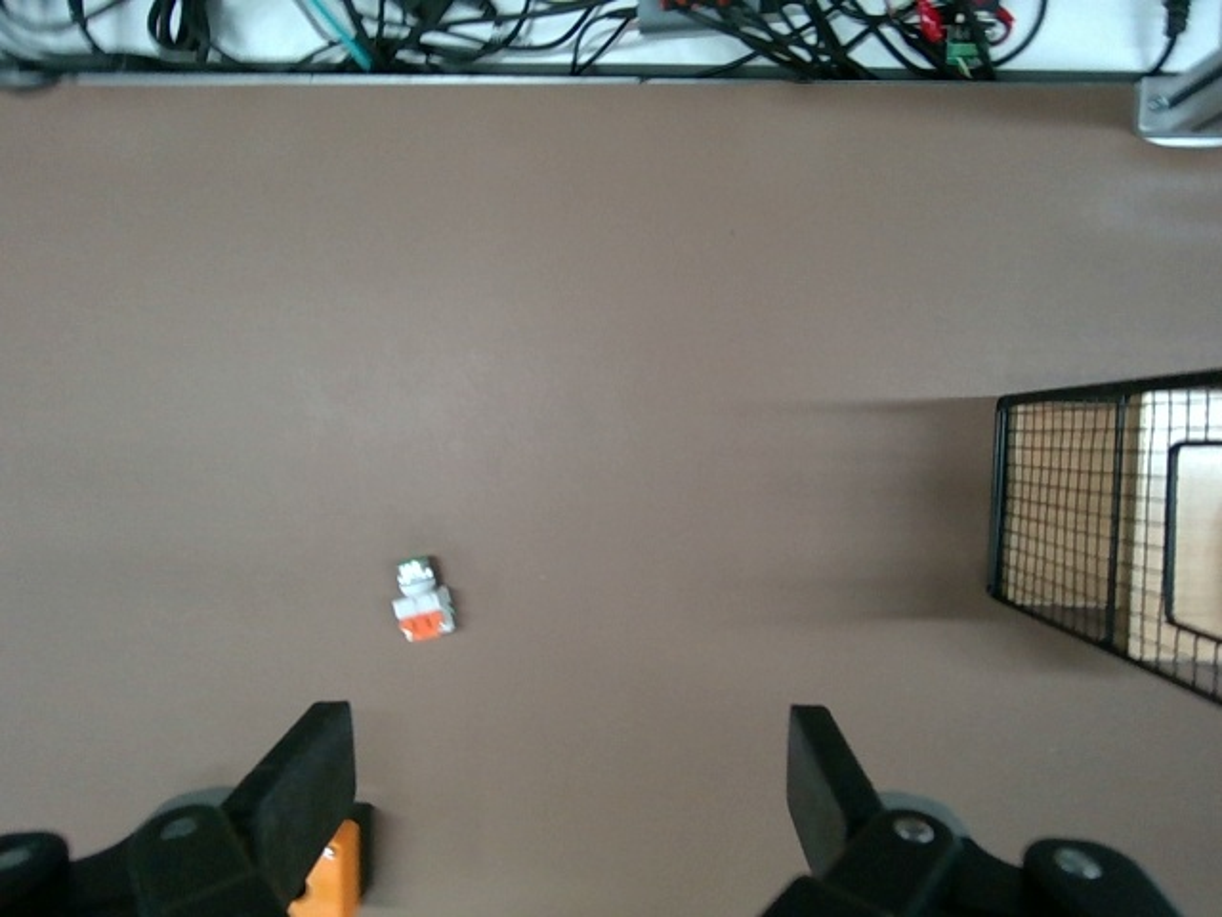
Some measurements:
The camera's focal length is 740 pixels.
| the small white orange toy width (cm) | 4.5 |
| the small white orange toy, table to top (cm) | 2.8 |
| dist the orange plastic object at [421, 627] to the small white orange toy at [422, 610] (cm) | 1.4 |
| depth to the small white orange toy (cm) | 58.3 |
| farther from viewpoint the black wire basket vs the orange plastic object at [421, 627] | orange plastic object |
